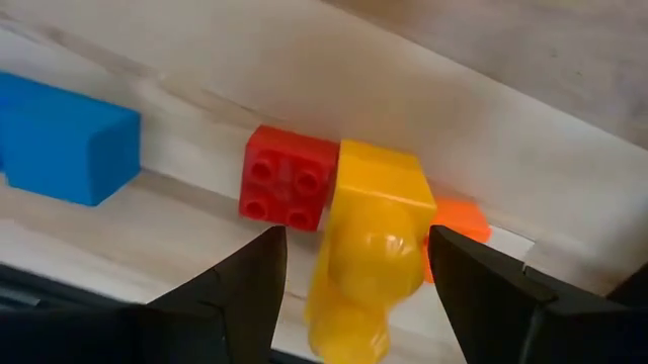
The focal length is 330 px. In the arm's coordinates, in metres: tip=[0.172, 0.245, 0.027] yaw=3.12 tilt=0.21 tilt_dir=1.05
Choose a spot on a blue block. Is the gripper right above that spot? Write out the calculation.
Blue block: at (68, 132)
Where the gripper would land: (362, 239)
Gap right in the image ≈ -0.098 m
Gap up in the image ≈ 0.030 m
Image right, in the arm's axes = (cos(yaw), sin(yaw)) = (cos(3.12), sin(3.12)) = (-1.000, 0.022)
Image up, in the arm's axes = (-sin(yaw), cos(yaw)) = (-0.022, -1.000)
Move = gap right × image right + gap up × image up = -0.098 × (-1.000, 0.022) + 0.030 × (-0.022, -1.000) = (0.097, -0.032) m
Target = tip + move = (0.172, 0.245) + (0.097, -0.032) = (0.269, 0.213) m
Length of the move = √(0.097² + (-0.032)²) = 0.102 m
Lined up (within 0.02 m)? 0.102 ≥ 0.02, so no
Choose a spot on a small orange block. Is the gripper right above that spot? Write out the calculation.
Small orange block: at (460, 216)
Where the gripper would land: (362, 239)
Gap right in the image ≈ 0.039 m
Gap up in the image ≈ -0.008 m, after correcting for the viewing angle (in raw pixels, the point is above the landing spot)
Image right, in the arm's axes = (cos(yaw), sin(yaw)) = (cos(3.12), sin(3.12)) = (-1.000, 0.022)
Image up, in the arm's axes = (-sin(yaw), cos(yaw)) = (-0.022, -1.000)
Move = gap right × image right + gap up × image up = 0.039 × (-1.000, 0.022) + (-0.008) × (-0.022, -1.000) = (-0.039, 0.009) m
Target = tip + move = (0.172, 0.245) + (-0.039, 0.009) = (0.133, 0.254) m
Length of the move = √((-0.039)² + 0.009²) = 0.040 m
Lined up (within 0.02 m)? 0.040 ≥ 0.02, so no
